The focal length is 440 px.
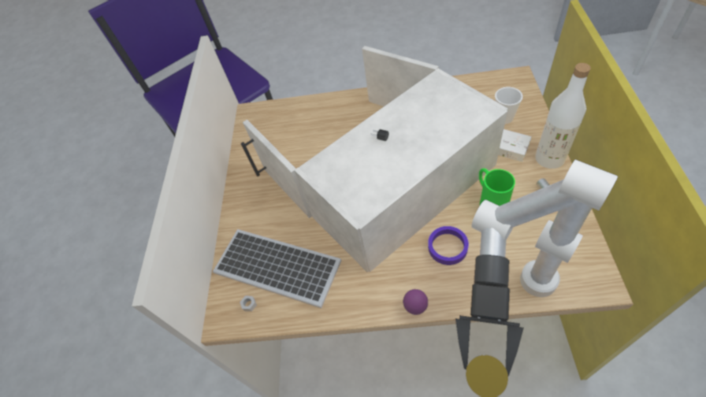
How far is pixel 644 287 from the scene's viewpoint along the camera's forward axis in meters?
1.035

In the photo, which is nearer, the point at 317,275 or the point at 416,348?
the point at 317,275

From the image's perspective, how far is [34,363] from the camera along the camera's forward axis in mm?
1770

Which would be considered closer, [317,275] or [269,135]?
[317,275]

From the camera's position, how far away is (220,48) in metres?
2.045

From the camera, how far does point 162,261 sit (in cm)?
89.4

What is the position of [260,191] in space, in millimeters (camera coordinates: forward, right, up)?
(1256, -264, 21)

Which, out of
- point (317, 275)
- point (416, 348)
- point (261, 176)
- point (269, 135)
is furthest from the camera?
point (416, 348)

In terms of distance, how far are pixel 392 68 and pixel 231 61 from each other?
3.402ft

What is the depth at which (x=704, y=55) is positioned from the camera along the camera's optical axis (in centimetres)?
226.3

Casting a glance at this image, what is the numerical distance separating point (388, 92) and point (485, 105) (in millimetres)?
351

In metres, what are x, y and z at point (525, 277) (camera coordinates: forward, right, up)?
(0.973, 0.380, -0.175)

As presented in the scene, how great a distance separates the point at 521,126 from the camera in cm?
126.8

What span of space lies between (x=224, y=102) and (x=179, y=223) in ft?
1.693

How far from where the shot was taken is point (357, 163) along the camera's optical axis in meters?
1.003

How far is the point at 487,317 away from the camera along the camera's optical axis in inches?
30.23

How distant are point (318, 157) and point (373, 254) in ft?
0.857

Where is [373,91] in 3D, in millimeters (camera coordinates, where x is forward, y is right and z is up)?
(1357, 62, 329)

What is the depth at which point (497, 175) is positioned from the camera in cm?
108.4

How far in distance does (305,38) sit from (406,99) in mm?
1914

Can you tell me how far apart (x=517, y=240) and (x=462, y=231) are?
0.432 feet

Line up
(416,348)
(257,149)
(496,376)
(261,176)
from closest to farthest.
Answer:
1. (496,376)
2. (257,149)
3. (261,176)
4. (416,348)
